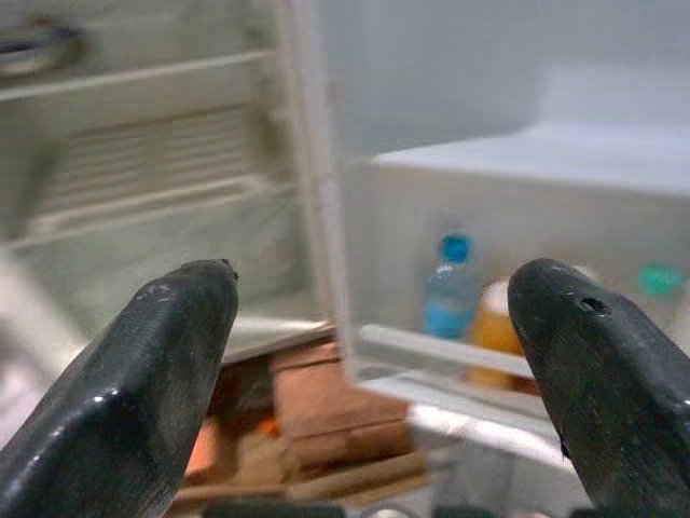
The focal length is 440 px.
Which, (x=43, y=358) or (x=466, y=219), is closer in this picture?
(x=466, y=219)

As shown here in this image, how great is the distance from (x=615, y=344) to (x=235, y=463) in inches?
33.34

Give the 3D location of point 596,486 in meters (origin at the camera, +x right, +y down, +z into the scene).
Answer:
(0.040, 0.036, 0.070)

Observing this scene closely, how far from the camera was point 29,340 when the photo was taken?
57.8 cm

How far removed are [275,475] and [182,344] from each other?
775 millimetres

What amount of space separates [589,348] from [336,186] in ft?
1.087

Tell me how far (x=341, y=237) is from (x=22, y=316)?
0.458 meters

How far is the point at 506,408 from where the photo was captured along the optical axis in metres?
0.535

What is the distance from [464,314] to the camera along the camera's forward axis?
19.22 inches

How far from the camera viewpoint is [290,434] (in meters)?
0.680

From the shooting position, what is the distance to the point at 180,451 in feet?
0.238

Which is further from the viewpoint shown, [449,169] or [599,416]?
[449,169]

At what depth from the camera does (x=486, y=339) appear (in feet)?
1.592

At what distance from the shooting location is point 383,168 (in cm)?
38.3

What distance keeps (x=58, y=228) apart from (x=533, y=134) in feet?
1.897

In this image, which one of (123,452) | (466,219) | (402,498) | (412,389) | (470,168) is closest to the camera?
(123,452)

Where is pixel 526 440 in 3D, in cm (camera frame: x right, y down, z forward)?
(32.2, 32.8, 80.1)

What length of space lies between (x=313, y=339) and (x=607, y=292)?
683mm

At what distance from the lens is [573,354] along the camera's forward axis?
7.7 centimetres

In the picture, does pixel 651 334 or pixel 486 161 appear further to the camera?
pixel 486 161

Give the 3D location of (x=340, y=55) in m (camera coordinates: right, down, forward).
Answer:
(-0.008, -0.157, 0.332)

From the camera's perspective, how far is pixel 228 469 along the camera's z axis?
0.778 m

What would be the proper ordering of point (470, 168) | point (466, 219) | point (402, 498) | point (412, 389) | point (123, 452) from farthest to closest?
point (402, 498) → point (412, 389) → point (466, 219) → point (470, 168) → point (123, 452)
